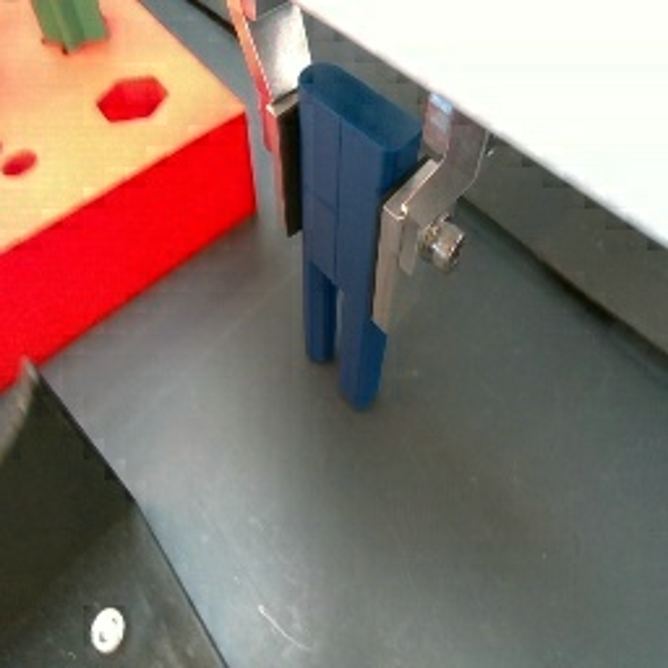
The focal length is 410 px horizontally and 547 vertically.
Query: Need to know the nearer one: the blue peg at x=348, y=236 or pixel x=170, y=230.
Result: The blue peg at x=348, y=236.
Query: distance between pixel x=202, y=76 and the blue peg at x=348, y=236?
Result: Roughly 5.5 in.
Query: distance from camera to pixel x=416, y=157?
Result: Roughly 4.3 in.
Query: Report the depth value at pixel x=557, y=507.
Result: Roughly 6.5 in.
